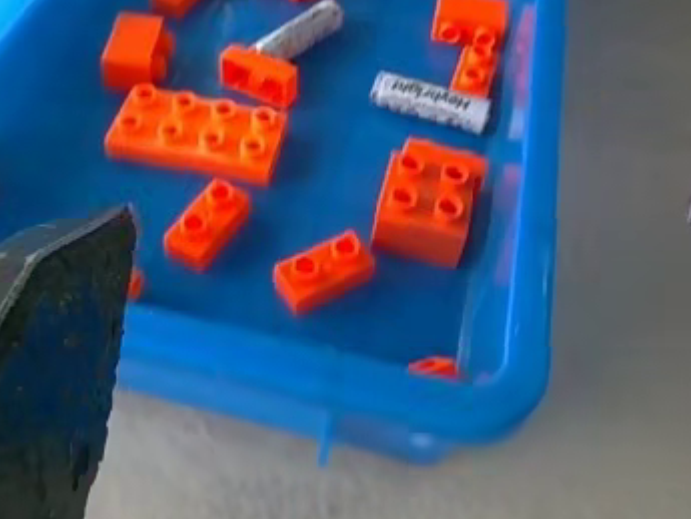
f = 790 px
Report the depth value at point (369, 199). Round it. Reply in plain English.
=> Point (369, 199) appears at a camera distance of 0.27 meters.
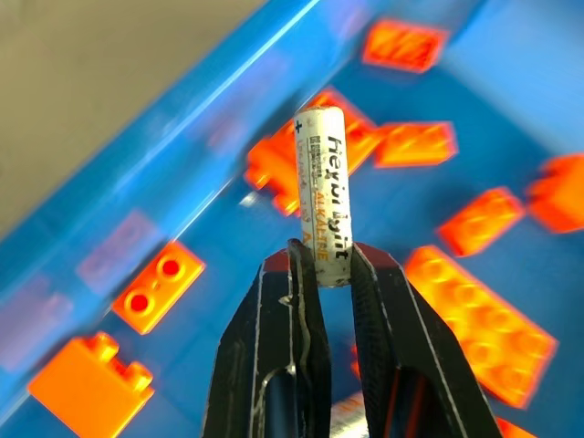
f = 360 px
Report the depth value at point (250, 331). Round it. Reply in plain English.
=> Point (250, 331) appears at a camera distance of 0.06 meters.
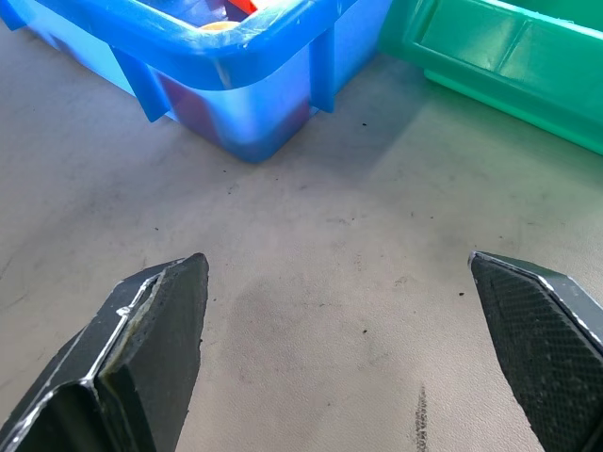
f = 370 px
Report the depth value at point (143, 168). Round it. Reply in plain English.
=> Point (143, 168) appears at a camera distance of 0.16 meters.
